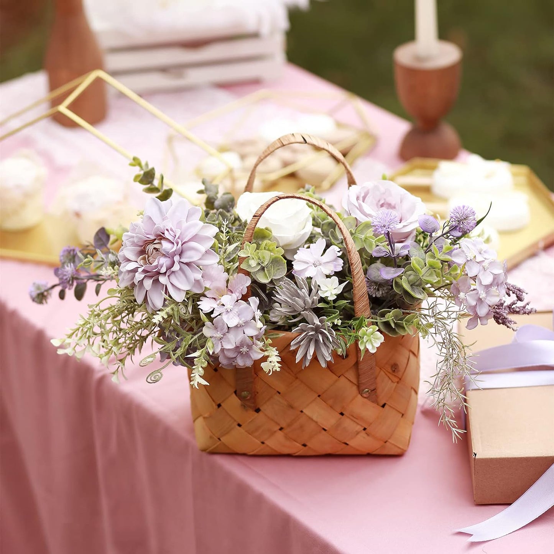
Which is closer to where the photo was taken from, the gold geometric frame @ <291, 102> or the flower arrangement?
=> the flower arrangement
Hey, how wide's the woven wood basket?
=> ~7.3 inches
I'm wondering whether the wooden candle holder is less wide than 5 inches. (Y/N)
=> Y
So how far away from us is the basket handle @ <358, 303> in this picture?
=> ~37.3 inches
